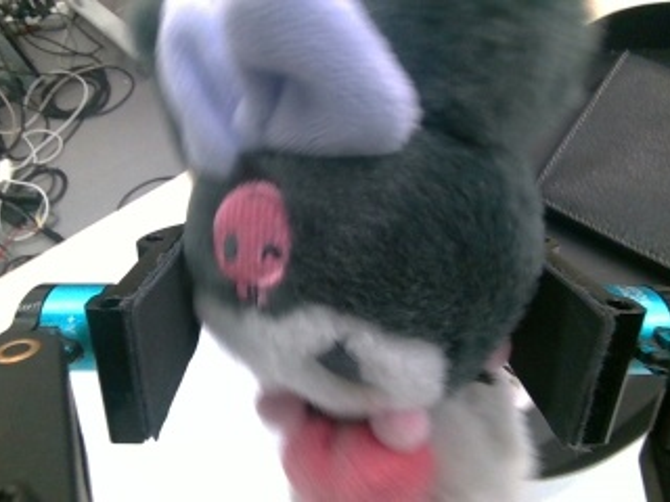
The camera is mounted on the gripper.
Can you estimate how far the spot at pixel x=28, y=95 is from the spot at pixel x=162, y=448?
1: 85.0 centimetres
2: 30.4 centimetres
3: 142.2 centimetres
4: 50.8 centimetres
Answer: 3
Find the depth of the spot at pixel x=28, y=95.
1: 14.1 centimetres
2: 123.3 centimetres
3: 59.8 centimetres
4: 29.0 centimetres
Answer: 2
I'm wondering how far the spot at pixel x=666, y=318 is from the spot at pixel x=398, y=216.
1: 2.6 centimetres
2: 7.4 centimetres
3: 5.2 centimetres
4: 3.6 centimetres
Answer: 3
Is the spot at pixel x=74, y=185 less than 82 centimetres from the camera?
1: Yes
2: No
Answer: 2
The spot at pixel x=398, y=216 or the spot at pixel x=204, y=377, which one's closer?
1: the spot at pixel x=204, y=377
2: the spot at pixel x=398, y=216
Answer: 2
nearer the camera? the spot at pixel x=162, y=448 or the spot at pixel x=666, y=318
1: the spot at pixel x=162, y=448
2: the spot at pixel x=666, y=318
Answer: 2
